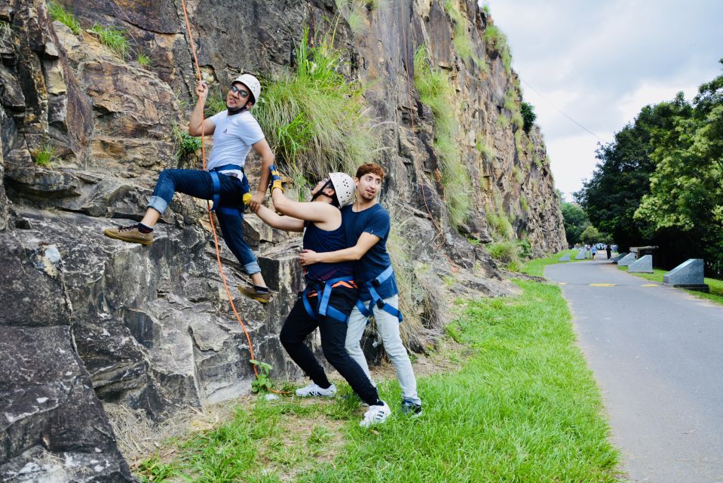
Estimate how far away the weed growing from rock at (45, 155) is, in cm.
425.4
